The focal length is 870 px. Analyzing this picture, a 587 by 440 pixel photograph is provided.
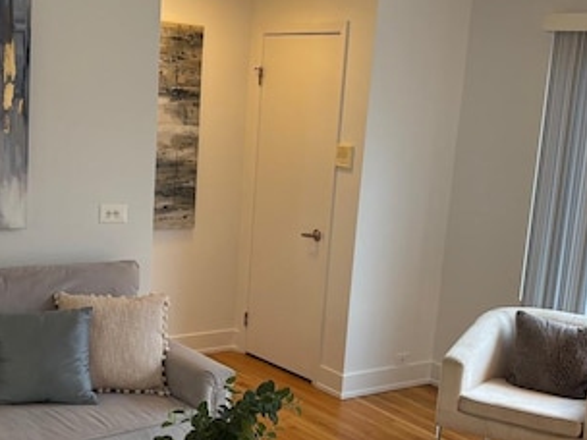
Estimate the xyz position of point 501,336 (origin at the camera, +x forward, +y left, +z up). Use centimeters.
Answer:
(433, -104, -59)

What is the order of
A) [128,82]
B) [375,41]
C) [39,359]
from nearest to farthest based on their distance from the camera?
[39,359] < [128,82] < [375,41]

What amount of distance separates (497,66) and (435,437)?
217 cm

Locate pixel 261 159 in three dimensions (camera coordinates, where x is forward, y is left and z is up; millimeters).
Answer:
(5707, 210, 391)

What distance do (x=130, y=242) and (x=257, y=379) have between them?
1.55 meters

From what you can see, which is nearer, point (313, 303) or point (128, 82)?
point (128, 82)

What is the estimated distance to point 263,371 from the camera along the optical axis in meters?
5.57

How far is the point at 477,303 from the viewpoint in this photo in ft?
17.2

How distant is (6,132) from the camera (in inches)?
147

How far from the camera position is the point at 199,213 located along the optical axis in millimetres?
5687

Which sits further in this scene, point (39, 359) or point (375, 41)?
point (375, 41)

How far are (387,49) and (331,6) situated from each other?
45 cm

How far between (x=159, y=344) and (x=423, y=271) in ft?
7.45

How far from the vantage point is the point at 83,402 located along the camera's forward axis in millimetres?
3328

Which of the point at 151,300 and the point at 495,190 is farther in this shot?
the point at 495,190

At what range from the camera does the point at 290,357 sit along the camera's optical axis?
218 inches

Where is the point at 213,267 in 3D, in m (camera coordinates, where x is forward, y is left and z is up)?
(5.81, 0.54, -0.32)

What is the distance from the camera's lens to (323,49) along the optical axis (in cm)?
521

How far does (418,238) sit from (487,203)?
1.51 feet

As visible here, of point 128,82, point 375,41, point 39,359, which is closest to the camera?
point 39,359

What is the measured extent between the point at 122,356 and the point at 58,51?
141cm

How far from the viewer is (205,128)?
18.5 ft

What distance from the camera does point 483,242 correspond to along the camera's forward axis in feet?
17.1
